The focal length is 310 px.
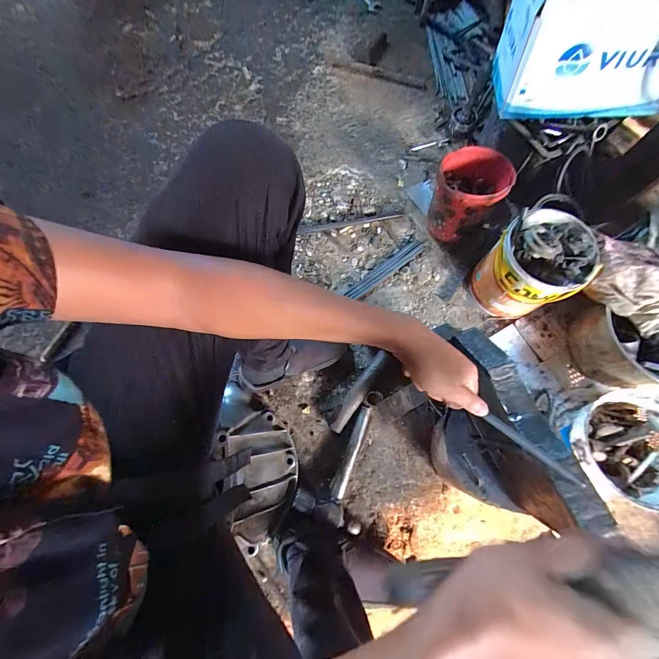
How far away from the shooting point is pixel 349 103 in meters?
0.931

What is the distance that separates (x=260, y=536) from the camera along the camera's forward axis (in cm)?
58.3

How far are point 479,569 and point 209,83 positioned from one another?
1.315 m

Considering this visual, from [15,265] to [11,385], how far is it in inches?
3.03

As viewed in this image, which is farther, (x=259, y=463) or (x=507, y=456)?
(x=259, y=463)

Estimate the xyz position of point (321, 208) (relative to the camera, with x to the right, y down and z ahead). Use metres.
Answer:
(-0.022, -0.338, 0.867)

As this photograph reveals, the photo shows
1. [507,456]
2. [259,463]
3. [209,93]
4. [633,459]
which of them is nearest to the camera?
[507,456]

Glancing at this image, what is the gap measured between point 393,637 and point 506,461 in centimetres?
35.9

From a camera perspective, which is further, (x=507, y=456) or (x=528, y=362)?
(x=528, y=362)

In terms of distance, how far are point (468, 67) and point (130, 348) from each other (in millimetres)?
1218

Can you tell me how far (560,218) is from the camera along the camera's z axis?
641 millimetres

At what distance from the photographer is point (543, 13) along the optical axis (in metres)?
0.554

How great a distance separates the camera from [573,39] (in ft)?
1.871

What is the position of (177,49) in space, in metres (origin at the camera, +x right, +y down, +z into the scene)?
(-0.513, -0.945, 1.049)

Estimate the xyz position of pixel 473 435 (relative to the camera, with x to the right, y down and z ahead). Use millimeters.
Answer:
(238, 175, 514)

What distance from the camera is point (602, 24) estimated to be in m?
0.549

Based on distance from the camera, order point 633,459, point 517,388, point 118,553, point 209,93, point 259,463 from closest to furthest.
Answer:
point 118,553 → point 517,388 → point 259,463 → point 633,459 → point 209,93

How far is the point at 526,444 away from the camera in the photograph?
0.347 meters

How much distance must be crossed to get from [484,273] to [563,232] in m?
0.164

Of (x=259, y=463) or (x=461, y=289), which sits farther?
(x=461, y=289)

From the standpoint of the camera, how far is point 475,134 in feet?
2.925

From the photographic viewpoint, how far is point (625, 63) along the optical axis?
597mm

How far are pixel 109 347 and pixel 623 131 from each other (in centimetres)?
123.9
